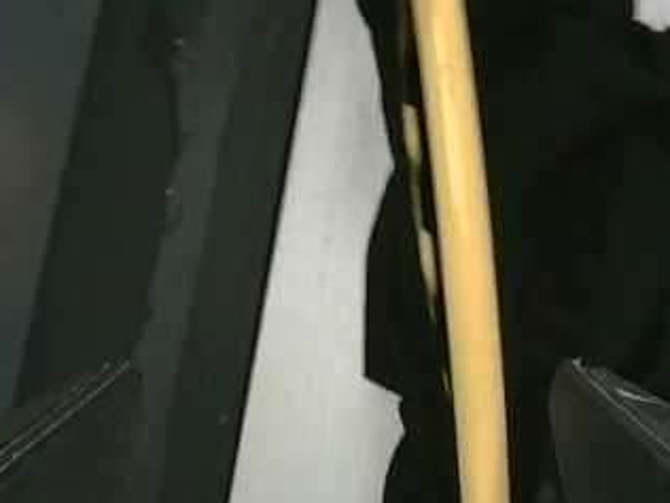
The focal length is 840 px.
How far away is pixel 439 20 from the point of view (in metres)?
0.203

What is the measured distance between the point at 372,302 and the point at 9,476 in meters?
0.331

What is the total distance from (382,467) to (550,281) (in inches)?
5.19

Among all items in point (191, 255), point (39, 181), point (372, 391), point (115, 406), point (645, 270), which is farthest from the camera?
point (39, 181)

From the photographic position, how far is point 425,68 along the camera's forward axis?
0.207 metres

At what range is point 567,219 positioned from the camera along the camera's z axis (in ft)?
1.184

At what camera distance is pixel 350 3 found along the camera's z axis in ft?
1.557

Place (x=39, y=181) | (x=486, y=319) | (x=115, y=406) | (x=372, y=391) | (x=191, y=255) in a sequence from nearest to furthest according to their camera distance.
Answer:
(x=115, y=406) → (x=486, y=319) → (x=372, y=391) → (x=191, y=255) → (x=39, y=181)

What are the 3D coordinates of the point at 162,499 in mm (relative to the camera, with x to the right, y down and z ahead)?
(-92, 132, 440)

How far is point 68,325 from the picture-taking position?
471 mm

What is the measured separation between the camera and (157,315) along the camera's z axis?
1.514 ft

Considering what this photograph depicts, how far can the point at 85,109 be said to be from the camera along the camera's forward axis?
49.8 cm

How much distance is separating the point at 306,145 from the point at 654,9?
0.649 ft

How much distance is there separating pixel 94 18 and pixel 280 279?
204 millimetres

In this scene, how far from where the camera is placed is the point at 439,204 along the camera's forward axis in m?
0.201

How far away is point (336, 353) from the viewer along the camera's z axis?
1.431 feet

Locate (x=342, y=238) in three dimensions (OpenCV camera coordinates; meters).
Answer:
(0.004, -0.007, 0.448)

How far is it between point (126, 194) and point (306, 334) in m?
0.135

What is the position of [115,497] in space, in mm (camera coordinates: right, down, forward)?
(-39, 44, 149)

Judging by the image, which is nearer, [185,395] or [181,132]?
[185,395]

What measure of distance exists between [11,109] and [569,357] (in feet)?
1.180

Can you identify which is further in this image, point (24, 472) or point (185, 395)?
point (185, 395)

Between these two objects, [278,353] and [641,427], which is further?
[278,353]
